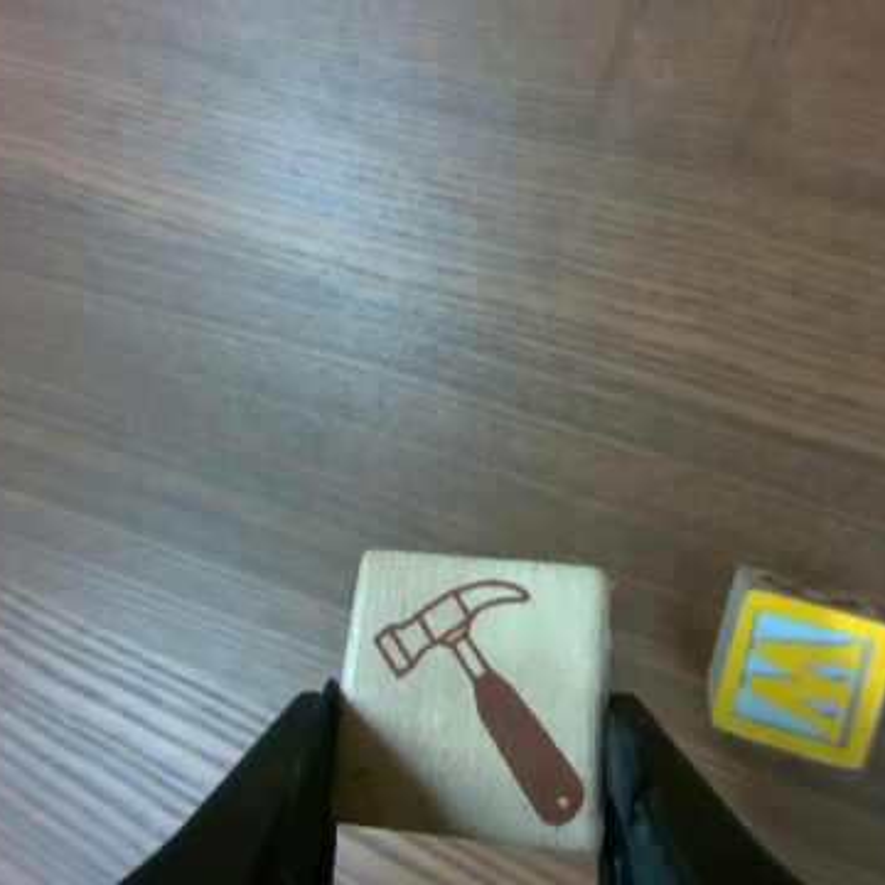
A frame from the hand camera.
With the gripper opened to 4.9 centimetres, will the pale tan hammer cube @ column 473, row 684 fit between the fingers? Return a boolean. True
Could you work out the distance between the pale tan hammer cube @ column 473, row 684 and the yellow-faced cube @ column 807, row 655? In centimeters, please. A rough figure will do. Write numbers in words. Ten centimetres
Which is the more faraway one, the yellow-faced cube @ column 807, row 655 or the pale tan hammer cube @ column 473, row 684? The yellow-faced cube
